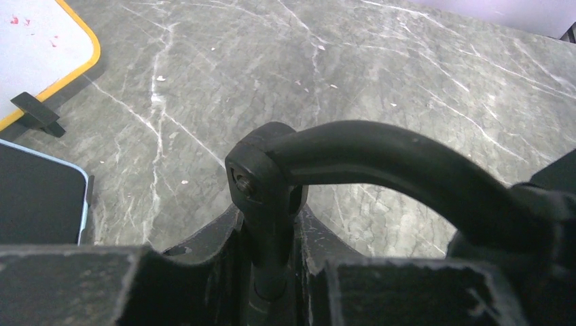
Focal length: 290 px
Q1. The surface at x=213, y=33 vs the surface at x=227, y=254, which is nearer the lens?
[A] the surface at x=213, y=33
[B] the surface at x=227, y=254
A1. [B]

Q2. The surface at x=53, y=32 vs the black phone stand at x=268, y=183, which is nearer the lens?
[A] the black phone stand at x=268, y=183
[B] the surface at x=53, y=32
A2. [A]

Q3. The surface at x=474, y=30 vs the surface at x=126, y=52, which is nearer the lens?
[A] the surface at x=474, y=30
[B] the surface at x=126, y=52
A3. [B]

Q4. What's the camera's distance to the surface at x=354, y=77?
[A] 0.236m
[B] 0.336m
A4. [B]

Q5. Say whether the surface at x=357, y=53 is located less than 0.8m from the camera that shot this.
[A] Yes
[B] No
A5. [A]

